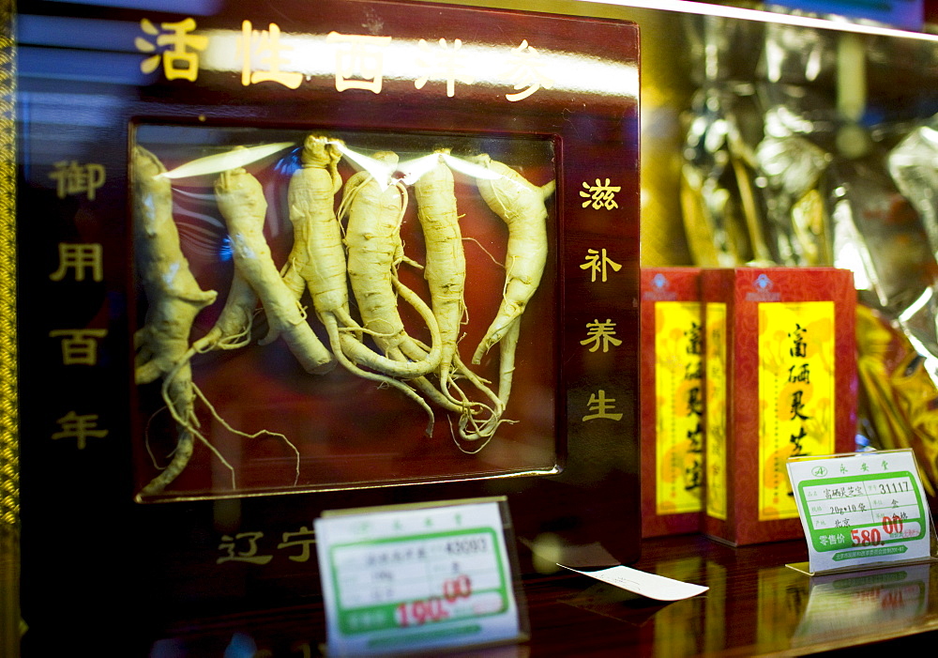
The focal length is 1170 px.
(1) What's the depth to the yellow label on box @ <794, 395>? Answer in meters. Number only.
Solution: 0.762
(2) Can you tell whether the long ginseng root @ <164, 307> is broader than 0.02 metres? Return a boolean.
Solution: True
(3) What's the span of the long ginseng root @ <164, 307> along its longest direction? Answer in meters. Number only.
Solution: 0.174
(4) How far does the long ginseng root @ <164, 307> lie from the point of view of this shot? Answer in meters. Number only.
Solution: 0.628
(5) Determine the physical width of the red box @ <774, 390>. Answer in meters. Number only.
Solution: 0.099
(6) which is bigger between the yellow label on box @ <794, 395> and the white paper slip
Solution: yellow label on box
